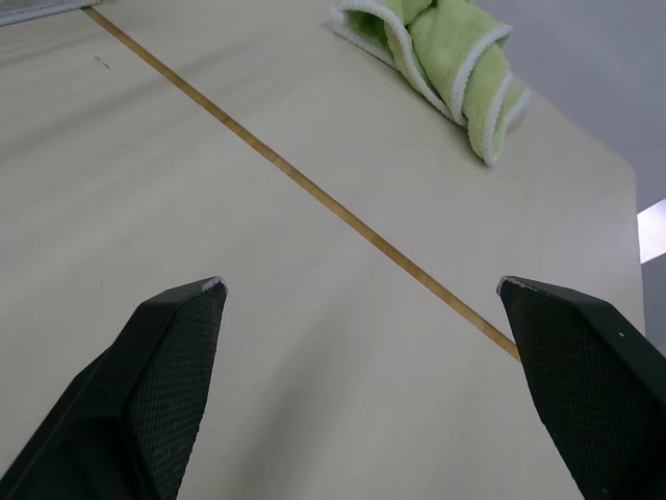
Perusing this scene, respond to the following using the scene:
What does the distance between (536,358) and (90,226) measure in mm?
185

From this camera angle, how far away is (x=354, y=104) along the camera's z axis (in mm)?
324

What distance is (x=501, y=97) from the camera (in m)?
0.362

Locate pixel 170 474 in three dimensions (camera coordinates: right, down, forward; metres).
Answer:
(-0.027, 0.036, 0.067)

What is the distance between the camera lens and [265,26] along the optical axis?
1.078 feet

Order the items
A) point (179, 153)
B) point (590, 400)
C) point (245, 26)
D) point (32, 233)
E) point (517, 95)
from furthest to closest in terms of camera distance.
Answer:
point (517, 95)
point (245, 26)
point (179, 153)
point (32, 233)
point (590, 400)

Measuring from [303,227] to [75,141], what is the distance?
12.4 centimetres

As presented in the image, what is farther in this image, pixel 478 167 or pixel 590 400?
pixel 478 167

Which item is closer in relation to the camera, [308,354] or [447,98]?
[308,354]

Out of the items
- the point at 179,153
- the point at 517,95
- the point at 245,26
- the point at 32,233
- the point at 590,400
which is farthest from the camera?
the point at 517,95

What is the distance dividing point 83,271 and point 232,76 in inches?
6.75

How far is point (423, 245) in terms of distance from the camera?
26.9 cm

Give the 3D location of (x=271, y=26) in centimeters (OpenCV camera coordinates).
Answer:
(-5.2, -18.8, 33.3)

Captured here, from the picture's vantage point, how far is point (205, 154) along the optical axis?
9.16 inches

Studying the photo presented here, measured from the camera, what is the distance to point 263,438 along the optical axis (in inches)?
6.42

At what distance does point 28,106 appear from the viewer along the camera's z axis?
0.201 m

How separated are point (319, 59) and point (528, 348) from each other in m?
0.313

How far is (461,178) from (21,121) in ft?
0.959

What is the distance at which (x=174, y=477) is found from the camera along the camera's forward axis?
0.224ft

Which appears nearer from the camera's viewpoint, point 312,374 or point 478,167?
point 312,374

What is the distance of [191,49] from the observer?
275 mm

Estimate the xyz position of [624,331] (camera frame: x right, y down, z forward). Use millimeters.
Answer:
(48, 13, 66)

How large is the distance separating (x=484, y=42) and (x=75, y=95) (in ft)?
1.056
